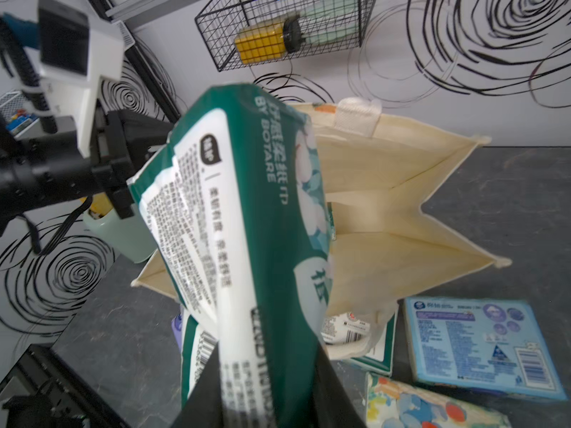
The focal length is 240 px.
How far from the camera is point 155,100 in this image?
2.563 ft

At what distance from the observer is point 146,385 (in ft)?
1.440

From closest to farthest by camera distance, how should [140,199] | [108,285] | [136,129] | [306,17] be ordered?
[140,199], [136,129], [306,17], [108,285]

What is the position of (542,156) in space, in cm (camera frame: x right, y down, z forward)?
(49.5, -10.3, 50.4)

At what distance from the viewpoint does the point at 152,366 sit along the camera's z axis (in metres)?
0.457

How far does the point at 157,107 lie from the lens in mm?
792

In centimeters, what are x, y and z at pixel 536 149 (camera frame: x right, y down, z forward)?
(49.6, -11.9, 51.6)

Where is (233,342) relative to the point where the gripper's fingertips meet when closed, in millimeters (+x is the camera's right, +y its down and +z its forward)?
(-6, -22, -38)

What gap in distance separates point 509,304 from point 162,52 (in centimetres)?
94.3

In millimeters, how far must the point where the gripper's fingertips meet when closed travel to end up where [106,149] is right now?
192

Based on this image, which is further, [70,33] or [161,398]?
[161,398]

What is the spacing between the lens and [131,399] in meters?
0.430

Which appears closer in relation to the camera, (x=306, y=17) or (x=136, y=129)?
(x=136, y=129)

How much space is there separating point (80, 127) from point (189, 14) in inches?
23.11

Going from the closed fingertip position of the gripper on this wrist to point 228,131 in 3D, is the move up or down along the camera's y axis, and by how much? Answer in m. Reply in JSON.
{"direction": "up", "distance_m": 0.071}

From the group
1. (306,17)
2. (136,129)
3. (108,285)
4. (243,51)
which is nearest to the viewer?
(136,129)

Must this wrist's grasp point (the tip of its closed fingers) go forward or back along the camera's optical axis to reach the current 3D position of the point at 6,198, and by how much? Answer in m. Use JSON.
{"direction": "forward", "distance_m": 0.079}

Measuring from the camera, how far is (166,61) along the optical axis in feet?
2.354

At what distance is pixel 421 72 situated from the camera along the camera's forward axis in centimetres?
51.4

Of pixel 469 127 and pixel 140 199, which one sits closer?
pixel 140 199

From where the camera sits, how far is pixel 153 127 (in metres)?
0.219

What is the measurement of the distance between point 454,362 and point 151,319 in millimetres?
549

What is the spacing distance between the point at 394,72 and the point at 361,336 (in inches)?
19.49

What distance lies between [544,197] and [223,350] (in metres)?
0.618

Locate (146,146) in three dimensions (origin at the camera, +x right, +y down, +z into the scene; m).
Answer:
(-0.130, -0.059, 0.213)

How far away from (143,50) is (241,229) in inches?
36.00

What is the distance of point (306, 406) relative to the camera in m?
0.065
